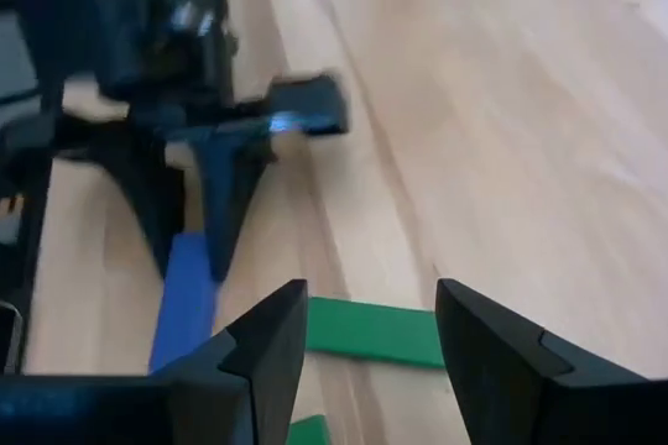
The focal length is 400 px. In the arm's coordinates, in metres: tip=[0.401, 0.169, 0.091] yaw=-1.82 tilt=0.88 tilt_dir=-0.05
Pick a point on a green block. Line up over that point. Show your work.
Green block: pixel (375, 334)
Going straight down, the gripper lands at: (399, 349)
Error right in the picture ≈ -0.011 m
Error up in the picture ≈ 0.007 m
Picture right, in the arm's axes = (cos(yaw), sin(yaw)) = (cos(-1.82), sin(-1.82)) = (-0.247, -0.969)
Picture up, in the arm's axes = (-sin(yaw), cos(yaw)) = (0.969, -0.247)
Move = error right × picture right + error up × picture up = -0.011 × (-0.247, -0.969) + 0.007 × (0.969, -0.247) = (0.009, 0.009) m
New position = tip + move = (0.401, 0.169) + (0.009, 0.009) = (0.410, 0.178) m
Length of the move = √(0.009² + 0.009²) = 0.013 m
Lined up to begin with (within 0.02 m)? 0.013 < 0.02, so yes
